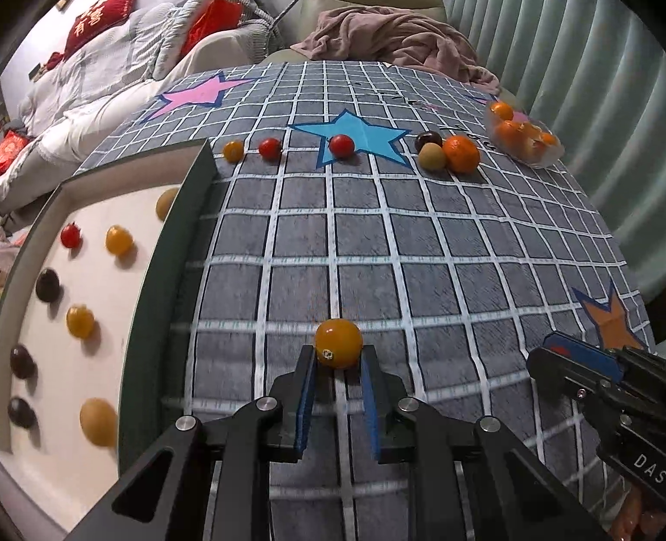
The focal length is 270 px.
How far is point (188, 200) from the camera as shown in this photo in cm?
16.0

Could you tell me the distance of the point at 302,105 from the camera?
0.293 meters

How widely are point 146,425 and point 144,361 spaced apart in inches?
1.28

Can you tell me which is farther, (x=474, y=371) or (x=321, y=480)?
(x=474, y=371)

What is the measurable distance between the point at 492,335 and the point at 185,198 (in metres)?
0.214

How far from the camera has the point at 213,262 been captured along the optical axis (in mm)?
156

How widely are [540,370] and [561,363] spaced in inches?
0.56

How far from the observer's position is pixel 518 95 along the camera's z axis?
27.89 inches

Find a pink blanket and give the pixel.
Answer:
[392, 32]

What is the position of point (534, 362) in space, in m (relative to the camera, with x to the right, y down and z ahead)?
(0.107, 0.047, 0.106)

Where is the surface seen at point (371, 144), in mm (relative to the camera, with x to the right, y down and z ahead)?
(37, -124, 240)

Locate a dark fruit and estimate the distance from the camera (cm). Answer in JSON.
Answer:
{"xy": [426, 139], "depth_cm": 22.3}

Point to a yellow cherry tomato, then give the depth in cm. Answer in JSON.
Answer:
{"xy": [338, 343], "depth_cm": 11.3}

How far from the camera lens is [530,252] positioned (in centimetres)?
17.8

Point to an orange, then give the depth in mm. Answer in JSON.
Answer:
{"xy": [461, 154], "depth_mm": 207}

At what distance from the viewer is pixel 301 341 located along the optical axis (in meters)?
0.132

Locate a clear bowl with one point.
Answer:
(548, 155)

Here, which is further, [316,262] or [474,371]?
[316,262]

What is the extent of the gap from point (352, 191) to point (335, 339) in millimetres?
124

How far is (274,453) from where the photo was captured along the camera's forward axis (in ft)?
0.212

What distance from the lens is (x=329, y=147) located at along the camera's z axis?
8.45 inches

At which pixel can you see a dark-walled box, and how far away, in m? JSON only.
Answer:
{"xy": [172, 265], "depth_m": 0.139}

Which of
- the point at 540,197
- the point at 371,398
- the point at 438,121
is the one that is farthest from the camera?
the point at 438,121
